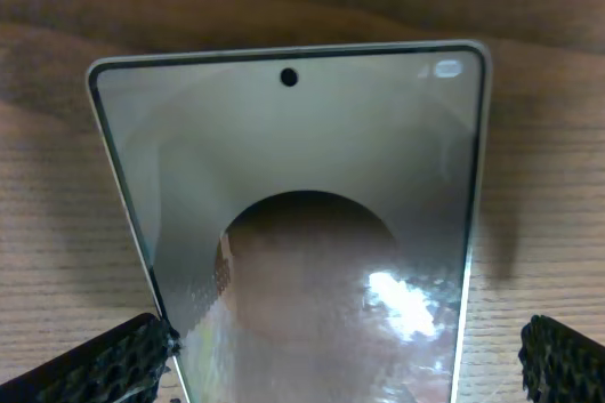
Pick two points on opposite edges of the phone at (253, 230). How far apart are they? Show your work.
Real size: about 7.9 cm
Opposite edges: (134, 234), (471, 224)
Size in the image = sqrt((471 - 134)^2 + (234 - 224)^2) = 337 px
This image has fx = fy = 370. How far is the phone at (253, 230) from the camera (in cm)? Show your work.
Distance = focal length * real size / size in the image = 370 * 7.9 / 337 = 8.7 cm
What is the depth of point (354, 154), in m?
0.08
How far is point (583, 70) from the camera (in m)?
0.08
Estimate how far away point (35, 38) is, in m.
0.07
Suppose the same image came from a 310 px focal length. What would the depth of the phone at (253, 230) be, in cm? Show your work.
Distance = focal length * real size / size in the image = 310 * 7.9 / 337 = 7.3 cm
